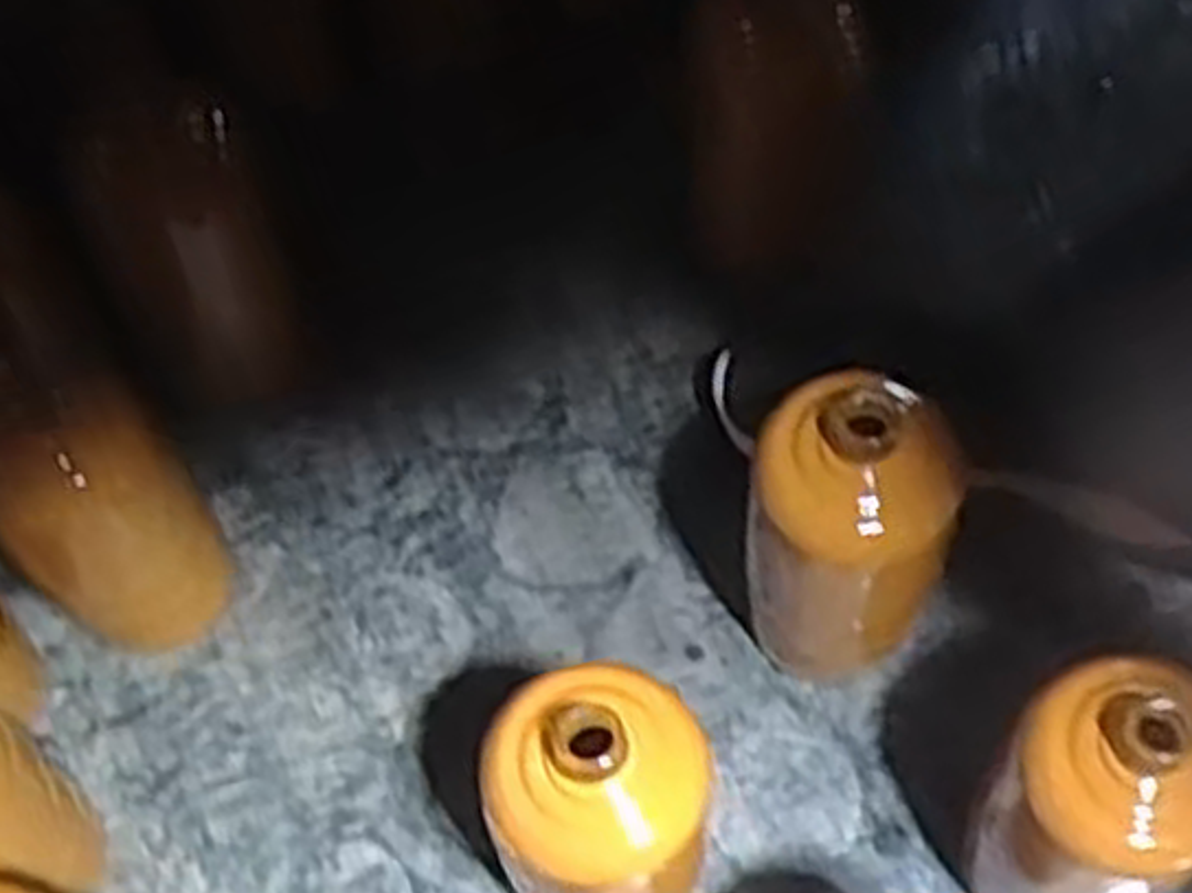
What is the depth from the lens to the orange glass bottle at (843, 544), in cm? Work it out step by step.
Opposite edges: (855, 370), (855, 675)
Real span across the line of sight ≈ 13.0 cm
Span in the image = 675 - 370 = 305 px
Focal length ≈ 1620 px
Depth = focal length * real span / span in the image = 1620 * 13.0 / 305 = 69.0 cm
